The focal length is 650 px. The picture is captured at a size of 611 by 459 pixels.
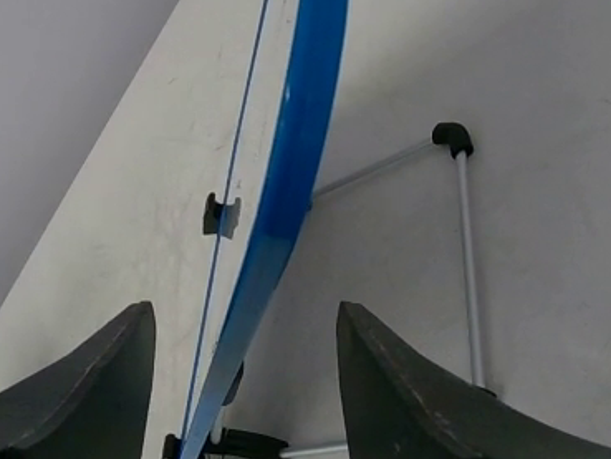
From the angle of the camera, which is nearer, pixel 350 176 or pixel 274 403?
pixel 274 403

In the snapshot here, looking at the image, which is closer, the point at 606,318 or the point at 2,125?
the point at 606,318

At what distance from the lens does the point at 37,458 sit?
6.7 centimetres

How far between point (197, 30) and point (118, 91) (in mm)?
163

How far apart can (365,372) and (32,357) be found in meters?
0.526

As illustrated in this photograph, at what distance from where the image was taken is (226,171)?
1.559 ft

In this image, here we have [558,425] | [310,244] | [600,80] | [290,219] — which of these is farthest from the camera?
[310,244]

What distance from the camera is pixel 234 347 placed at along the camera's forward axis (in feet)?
0.379

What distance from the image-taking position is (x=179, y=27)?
677 millimetres

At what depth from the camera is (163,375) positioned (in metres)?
0.416

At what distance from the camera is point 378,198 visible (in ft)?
1.157

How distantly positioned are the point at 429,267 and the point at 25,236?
0.574m

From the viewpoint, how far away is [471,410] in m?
0.090

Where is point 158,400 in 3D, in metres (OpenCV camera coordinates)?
(-0.095, 0.110, 0.408)

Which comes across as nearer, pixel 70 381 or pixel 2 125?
pixel 70 381

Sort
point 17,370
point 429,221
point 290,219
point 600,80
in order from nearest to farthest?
point 290,219 < point 600,80 < point 429,221 < point 17,370

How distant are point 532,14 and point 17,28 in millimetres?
548

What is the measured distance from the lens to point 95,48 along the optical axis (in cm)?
71.9

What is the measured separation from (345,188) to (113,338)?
269 millimetres

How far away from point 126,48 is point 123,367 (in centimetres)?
69.6

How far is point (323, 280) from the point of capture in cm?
35.2

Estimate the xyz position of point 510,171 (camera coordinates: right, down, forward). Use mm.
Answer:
(92, -26, 300)

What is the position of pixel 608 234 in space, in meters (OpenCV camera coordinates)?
(0.115, 0.002, 0.256)
